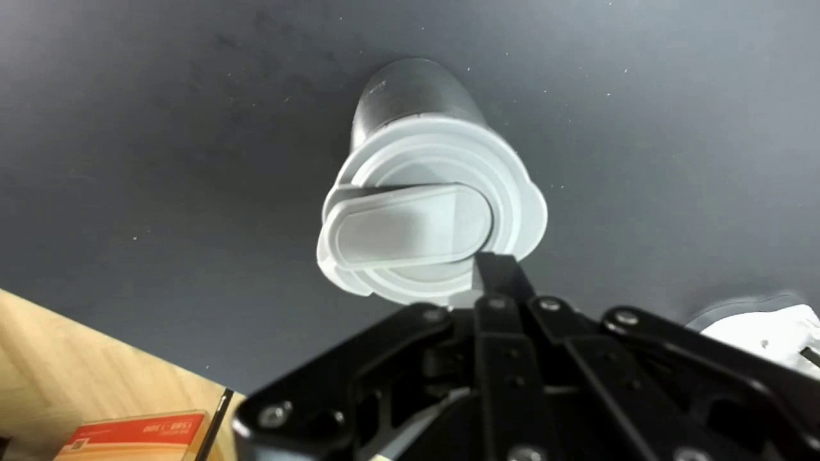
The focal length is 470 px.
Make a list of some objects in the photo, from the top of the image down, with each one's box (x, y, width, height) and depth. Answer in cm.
1. white plastic object: [317, 115, 231, 189]; 19.8 cm
2. white plastic object: [701, 304, 119, 75]; 51.6 cm

